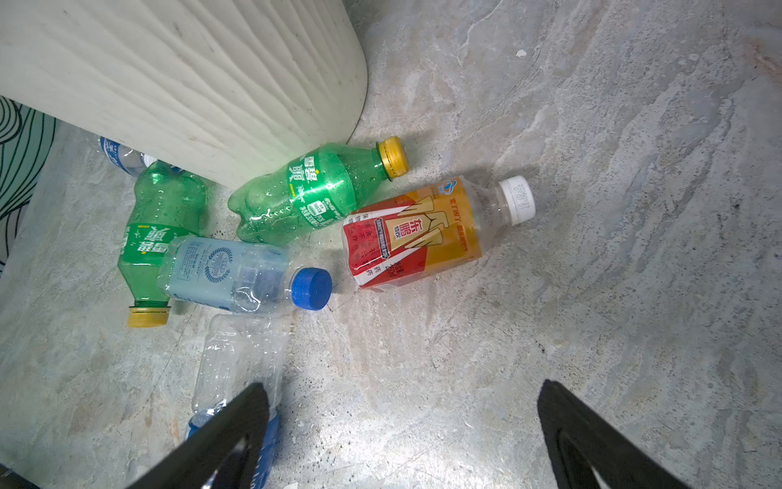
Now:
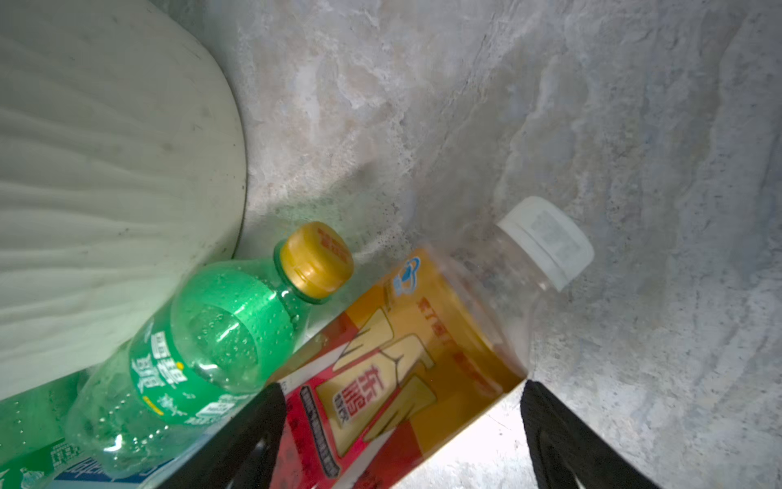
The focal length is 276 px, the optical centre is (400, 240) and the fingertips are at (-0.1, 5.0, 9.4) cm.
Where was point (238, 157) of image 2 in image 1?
[360, 107]
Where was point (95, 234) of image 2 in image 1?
[301, 102]
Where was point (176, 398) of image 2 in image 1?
[306, 189]
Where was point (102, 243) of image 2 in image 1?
[301, 109]
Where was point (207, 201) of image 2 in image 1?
[338, 120]
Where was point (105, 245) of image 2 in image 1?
[301, 111]
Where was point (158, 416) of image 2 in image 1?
[292, 196]
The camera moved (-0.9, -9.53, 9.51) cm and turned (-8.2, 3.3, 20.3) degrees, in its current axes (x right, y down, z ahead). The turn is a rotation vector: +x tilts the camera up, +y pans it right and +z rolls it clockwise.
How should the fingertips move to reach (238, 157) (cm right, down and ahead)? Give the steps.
Same point in image 1: (360, 107)
Lens distortion: small, but non-square pixels can throw off triangulation
Depth ≈ 16.6 cm
Right of the camera ≈ -9.8 cm
Down from the camera ≈ -4.7 cm
From the fingertips = (right, down, depth) - fingertips = (-9.8, -4.7, 16.6) - (-0.1, 5.0, 9.4) = (-9.7, -9.7, 7.2) cm
Between the fingers? no
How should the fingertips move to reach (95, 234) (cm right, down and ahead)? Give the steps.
Same point in image 1: (301, 102)
Lens distortion: small, but non-square pixels can throw off triangulation
Depth ≈ 10.6 cm
Right of the camera = (x - centre x) × depth / focal length = (95 - 400) × 10.6 / 276 = -11.7 cm
Down from the camera = (y - centre y) × depth / focal length = (234 - 240) × 10.6 / 276 = -0.2 cm
From the fingertips = (right, down, depth) - fingertips = (-11.7, -0.2, 10.6) - (-0.1, 5.0, 9.4) = (-11.6, -5.2, 1.2) cm
Between the fingers? no
